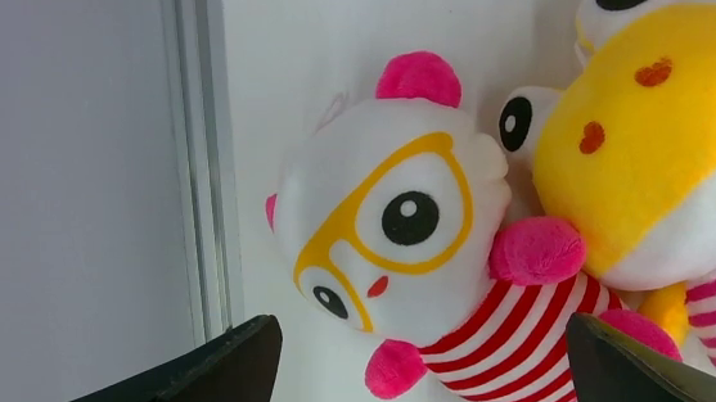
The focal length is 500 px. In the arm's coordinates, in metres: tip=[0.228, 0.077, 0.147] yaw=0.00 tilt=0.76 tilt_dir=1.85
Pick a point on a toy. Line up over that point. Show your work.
Toy: pixel (392, 198)
Where the gripper would land: (457, 291)
Gap right in the image ≈ -0.023 m
Gap up in the image ≈ 0.037 m
Image right, in the arm's axes = (cos(yaw), sin(yaw)) = (cos(0.00), sin(0.00)) = (1.000, 0.000)
Image up, in the arm's axes = (-sin(yaw), cos(yaw)) = (0.000, 1.000)
Move = gap right × image right + gap up × image up = -0.023 × (1.000, 0.000) + 0.037 × (0.000, 1.000) = (-0.023, 0.037) m
New position = tip + move = (0.228, 0.077) + (-0.023, 0.037) = (0.205, 0.114) m
Length of the move = √((-0.023)² + 0.037²) = 0.044 m
Lined up already (within 0.02 m)? 0.044 ≥ 0.02, so no
